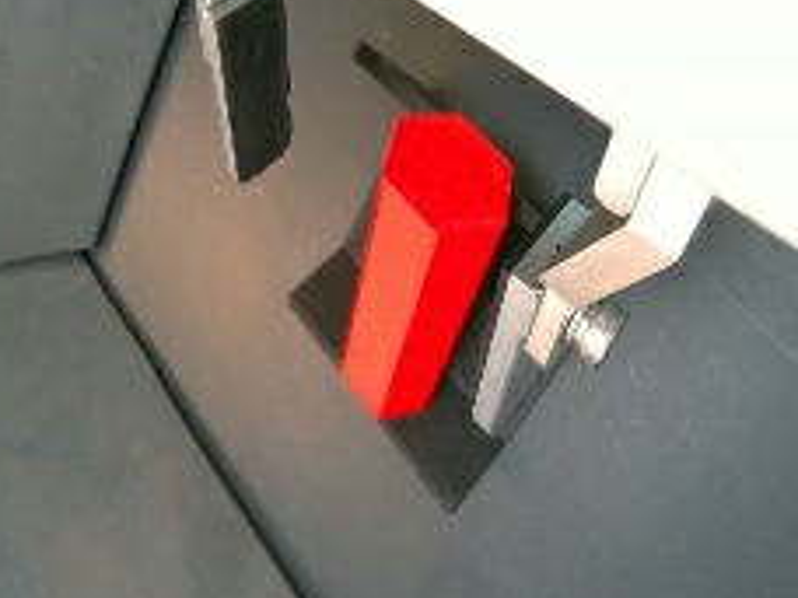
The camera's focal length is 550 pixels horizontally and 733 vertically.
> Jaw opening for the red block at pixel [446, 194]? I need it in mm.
Around 45 millimeters across.
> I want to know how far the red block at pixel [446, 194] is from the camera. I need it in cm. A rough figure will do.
I'd estimate 19 centimeters.
